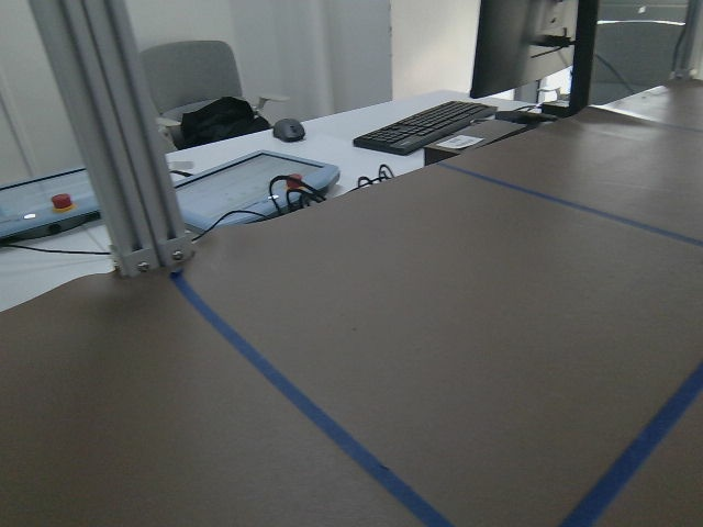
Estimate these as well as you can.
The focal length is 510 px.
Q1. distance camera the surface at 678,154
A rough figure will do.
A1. 69 centimeters, roughly.

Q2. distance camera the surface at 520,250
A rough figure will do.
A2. 48 centimeters, roughly.

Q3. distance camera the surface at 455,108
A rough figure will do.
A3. 128 centimeters, roughly.

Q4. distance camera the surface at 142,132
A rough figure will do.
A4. 42 centimeters, roughly.

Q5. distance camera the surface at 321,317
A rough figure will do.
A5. 40 centimeters, roughly.

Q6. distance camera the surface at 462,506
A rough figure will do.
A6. 25 centimeters, roughly.

